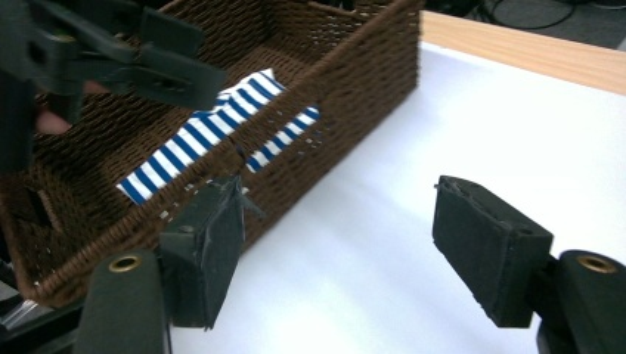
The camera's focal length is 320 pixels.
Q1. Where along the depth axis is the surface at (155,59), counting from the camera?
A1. About 5.7 in from the camera.

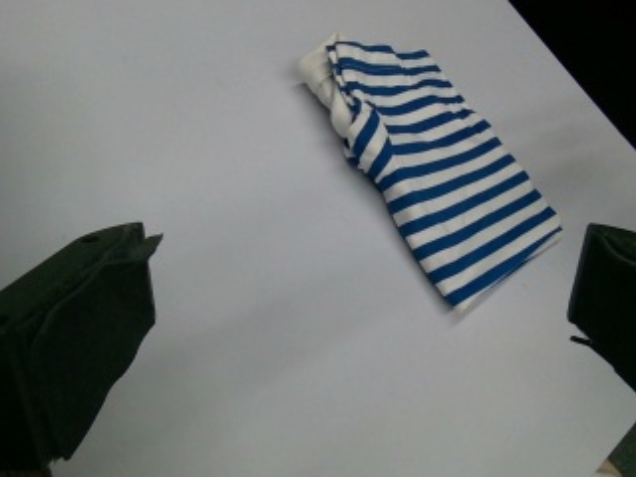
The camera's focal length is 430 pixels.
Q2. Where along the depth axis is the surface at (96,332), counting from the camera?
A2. About 2.8 in from the camera.

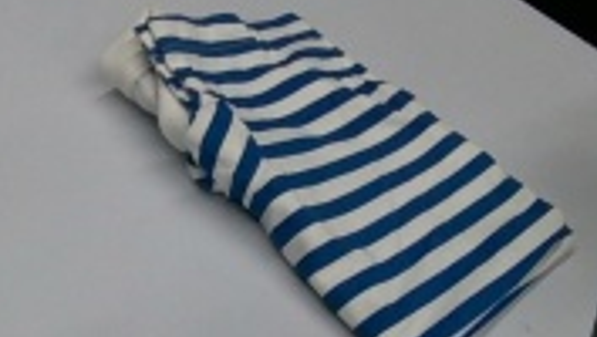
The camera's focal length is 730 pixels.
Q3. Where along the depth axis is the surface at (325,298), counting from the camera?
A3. About 12.3 in from the camera.

